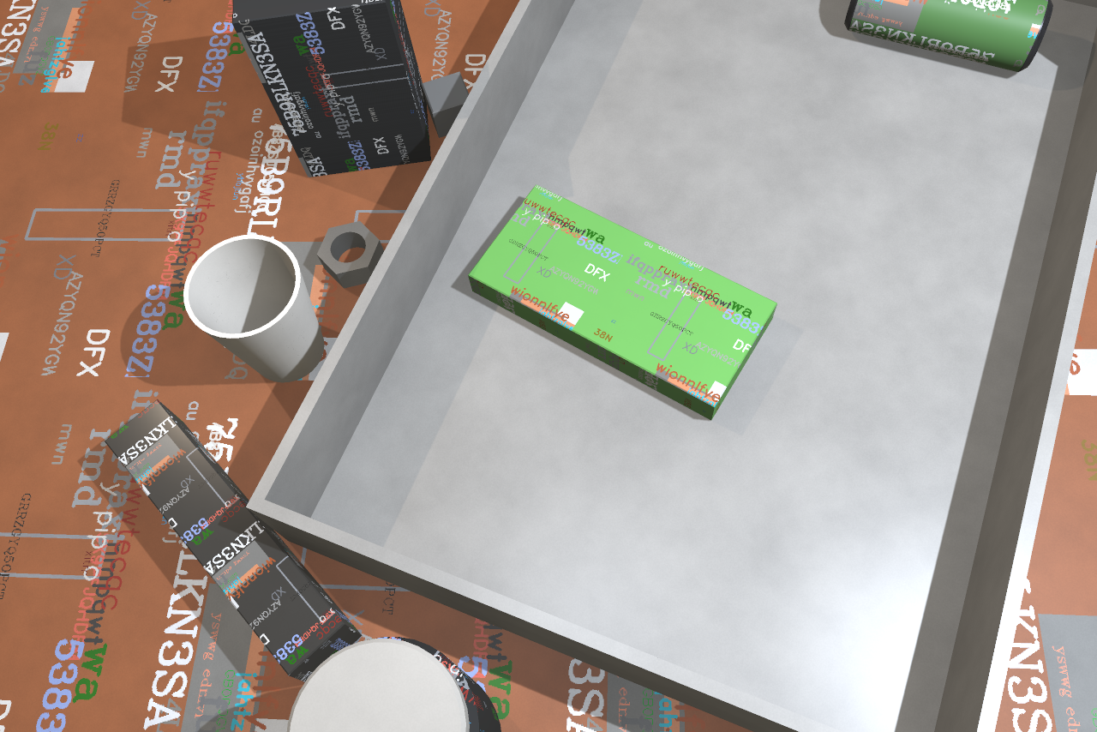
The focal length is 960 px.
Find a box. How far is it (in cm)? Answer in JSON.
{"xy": [232, 542], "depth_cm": 55.9}
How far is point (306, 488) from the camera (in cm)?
58.1
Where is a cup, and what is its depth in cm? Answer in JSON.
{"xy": [251, 299], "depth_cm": 63.4}
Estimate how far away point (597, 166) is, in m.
0.699
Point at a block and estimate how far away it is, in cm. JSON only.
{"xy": [445, 100], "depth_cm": 69.9}
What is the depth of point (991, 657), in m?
0.477
